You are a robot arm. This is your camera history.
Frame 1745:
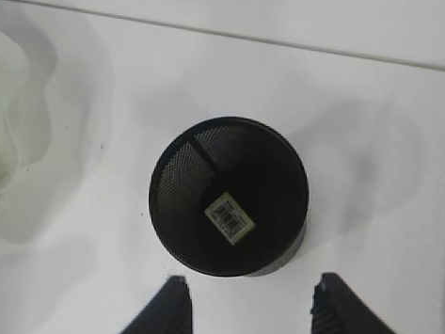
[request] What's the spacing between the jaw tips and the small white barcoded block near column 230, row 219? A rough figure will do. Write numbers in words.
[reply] Two hundred six millimetres.
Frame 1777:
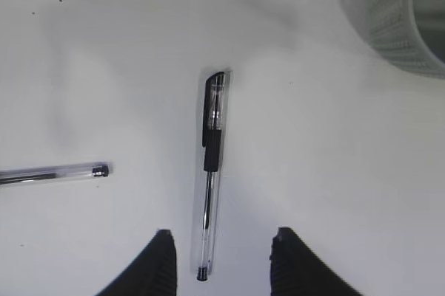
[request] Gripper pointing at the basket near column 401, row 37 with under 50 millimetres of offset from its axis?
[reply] No.
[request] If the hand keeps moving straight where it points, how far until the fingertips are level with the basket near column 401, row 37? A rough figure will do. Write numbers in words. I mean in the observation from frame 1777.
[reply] Seventy-one millimetres.
